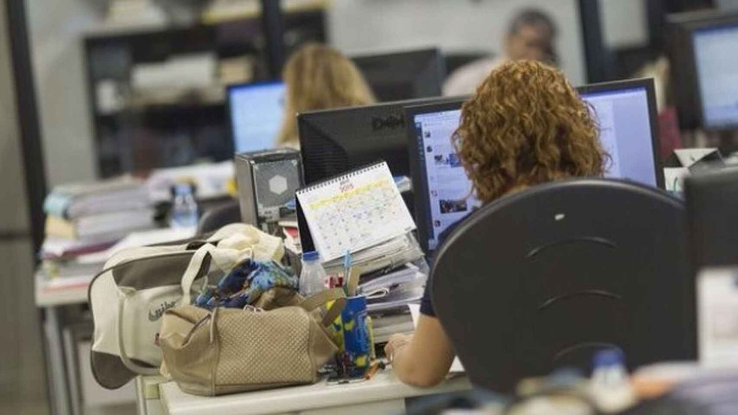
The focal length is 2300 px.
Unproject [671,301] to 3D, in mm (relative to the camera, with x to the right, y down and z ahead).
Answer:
(526, 164, 3992)

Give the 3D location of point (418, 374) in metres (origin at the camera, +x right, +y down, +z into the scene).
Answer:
(0.09, 0.32, 4.34)

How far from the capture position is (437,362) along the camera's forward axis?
169 inches

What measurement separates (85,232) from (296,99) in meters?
0.90

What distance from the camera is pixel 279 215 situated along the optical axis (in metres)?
5.52

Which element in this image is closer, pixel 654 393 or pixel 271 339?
pixel 654 393

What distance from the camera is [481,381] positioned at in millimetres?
4055

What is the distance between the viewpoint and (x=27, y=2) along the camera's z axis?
11.5 metres

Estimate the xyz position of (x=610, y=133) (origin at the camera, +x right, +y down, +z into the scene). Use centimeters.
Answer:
(56, -17, 534)

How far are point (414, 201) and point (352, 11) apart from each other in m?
7.43

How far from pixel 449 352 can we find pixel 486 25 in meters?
8.72

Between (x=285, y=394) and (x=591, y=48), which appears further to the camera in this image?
(x=591, y=48)

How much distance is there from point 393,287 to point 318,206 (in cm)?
24

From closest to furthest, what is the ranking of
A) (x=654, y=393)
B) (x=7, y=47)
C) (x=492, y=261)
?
(x=654, y=393) → (x=492, y=261) → (x=7, y=47)

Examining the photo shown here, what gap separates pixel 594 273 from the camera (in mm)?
3978

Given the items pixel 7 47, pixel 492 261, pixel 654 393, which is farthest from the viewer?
pixel 7 47

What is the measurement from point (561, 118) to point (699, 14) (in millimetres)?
4201

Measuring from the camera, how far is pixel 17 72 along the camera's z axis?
11106mm

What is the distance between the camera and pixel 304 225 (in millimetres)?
5032

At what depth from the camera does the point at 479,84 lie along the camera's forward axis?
4.52 m

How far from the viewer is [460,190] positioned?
209 inches

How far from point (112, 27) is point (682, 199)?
28.3ft

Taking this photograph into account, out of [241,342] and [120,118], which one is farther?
[120,118]
